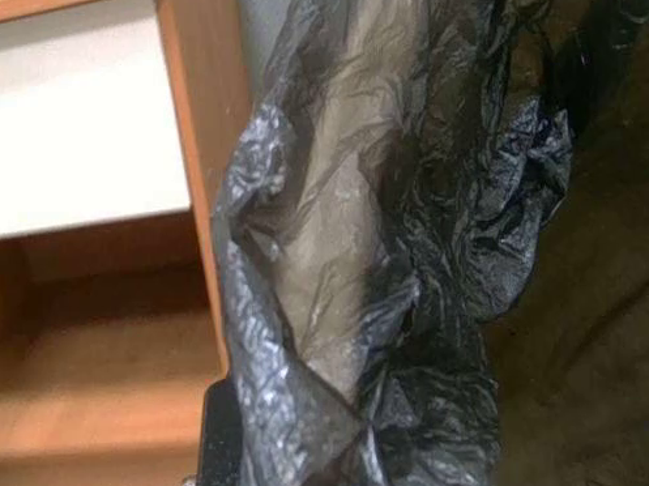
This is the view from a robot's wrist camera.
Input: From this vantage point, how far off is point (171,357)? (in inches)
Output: 28.3 inches
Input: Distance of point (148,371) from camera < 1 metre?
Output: Yep
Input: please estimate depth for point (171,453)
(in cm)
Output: 63.6 centimetres
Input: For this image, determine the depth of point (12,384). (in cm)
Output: 70.9 centimetres
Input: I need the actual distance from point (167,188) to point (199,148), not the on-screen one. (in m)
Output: 0.037 metres
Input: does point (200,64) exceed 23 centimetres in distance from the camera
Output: Yep
